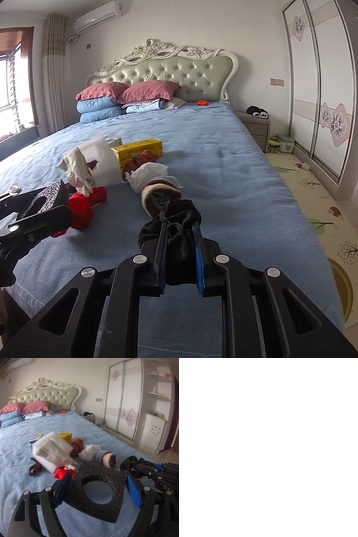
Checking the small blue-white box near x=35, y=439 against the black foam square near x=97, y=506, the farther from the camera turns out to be the small blue-white box.
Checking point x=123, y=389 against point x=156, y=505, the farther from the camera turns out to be point x=123, y=389.
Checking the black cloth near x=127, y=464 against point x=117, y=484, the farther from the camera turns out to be the black cloth near x=127, y=464.
